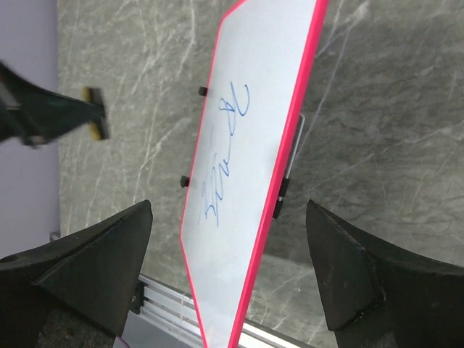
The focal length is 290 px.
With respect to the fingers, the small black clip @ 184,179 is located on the left.
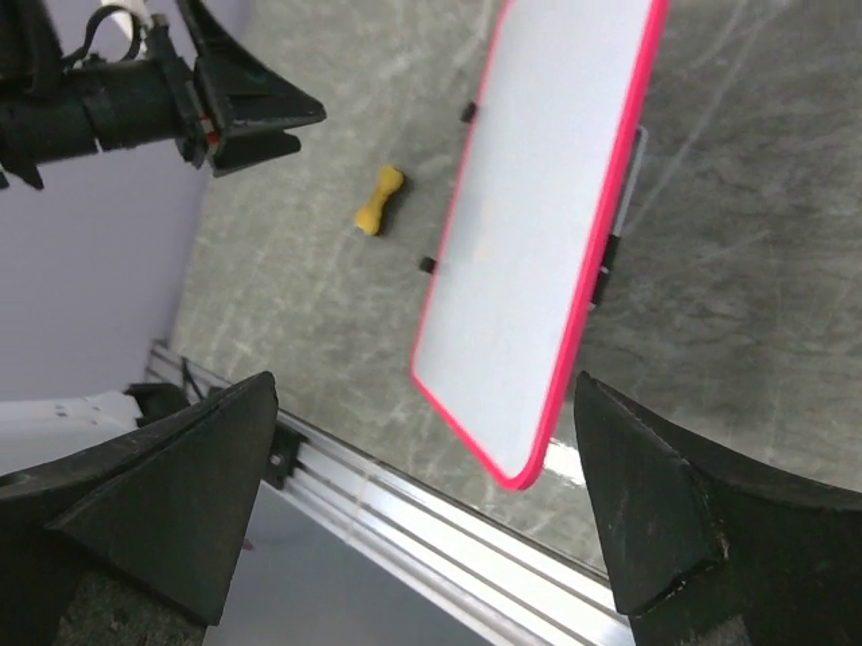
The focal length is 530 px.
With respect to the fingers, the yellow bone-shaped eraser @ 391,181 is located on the left.
